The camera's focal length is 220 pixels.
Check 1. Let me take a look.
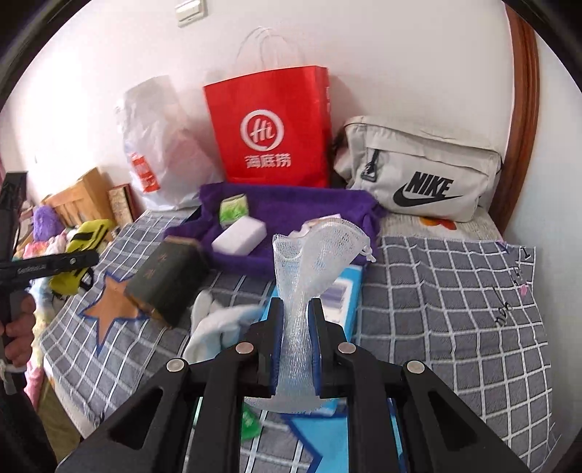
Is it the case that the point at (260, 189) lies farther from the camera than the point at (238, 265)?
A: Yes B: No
A
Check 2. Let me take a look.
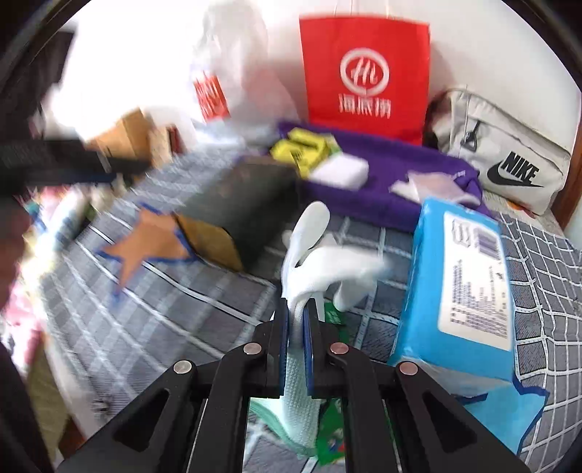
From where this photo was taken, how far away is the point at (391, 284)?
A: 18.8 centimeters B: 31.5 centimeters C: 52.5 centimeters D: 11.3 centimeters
A
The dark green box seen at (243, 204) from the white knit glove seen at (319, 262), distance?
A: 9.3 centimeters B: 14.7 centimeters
A
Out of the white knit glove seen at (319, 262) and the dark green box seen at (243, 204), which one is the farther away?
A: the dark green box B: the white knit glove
A
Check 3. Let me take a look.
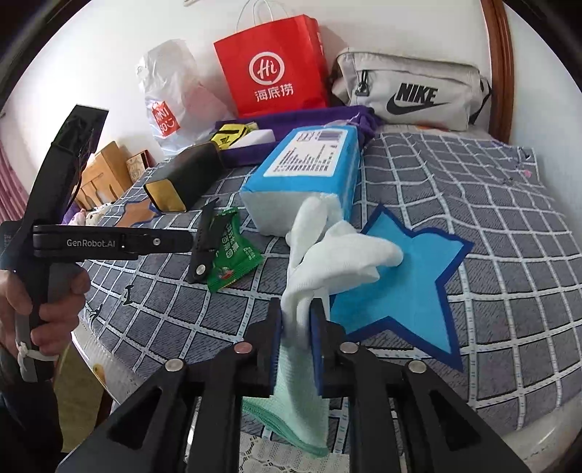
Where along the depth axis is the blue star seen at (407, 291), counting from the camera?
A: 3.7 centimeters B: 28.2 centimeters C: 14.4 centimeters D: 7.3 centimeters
C
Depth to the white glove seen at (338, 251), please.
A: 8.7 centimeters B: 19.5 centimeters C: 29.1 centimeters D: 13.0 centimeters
D
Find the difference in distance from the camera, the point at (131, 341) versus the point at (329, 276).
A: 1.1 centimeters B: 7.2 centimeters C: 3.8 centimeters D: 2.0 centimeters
C
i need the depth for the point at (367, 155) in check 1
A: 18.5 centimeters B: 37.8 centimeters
B
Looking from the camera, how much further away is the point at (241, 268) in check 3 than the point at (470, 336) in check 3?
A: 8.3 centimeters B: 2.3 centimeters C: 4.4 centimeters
A
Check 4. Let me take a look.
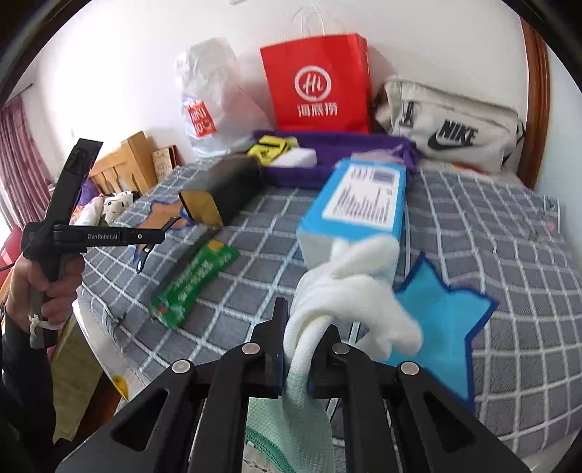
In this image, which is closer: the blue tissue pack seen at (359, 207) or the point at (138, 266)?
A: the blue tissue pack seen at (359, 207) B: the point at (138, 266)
A
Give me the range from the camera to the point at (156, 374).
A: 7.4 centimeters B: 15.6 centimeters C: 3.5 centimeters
B
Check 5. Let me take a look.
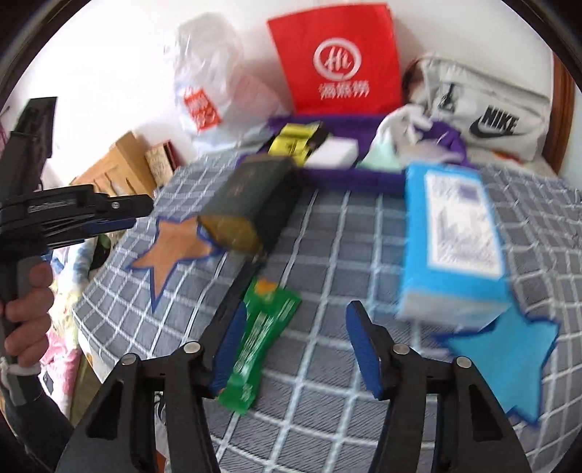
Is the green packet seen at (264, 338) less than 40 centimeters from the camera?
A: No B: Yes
B
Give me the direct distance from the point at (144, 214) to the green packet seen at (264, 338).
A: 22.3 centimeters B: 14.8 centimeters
B
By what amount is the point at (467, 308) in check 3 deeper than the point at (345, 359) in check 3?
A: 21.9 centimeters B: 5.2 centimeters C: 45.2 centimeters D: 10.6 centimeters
B
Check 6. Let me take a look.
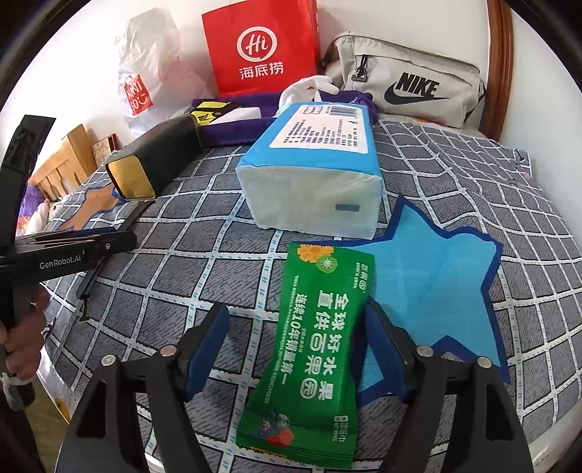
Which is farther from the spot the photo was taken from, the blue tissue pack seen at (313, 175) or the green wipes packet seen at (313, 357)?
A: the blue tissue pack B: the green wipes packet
A
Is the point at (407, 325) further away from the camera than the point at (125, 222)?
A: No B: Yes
A
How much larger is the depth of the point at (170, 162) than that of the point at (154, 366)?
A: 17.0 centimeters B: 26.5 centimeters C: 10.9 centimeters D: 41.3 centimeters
A
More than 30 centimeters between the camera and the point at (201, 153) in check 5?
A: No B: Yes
B
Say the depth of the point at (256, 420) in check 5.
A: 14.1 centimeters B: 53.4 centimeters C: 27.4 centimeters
A
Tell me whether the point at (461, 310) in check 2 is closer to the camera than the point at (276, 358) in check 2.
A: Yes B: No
B
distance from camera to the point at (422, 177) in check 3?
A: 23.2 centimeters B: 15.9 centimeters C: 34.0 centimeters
A
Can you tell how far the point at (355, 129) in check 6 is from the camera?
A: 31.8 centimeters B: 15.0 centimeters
B
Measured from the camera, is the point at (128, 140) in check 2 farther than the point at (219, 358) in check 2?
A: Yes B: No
A
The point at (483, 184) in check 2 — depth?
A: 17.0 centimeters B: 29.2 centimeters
B
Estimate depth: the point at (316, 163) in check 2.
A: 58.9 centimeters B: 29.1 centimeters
B
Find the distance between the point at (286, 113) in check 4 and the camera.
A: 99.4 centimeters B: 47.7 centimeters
B
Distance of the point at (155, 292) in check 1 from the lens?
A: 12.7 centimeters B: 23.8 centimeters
B
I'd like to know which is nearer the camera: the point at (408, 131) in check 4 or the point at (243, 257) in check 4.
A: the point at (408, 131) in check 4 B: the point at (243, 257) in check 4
B
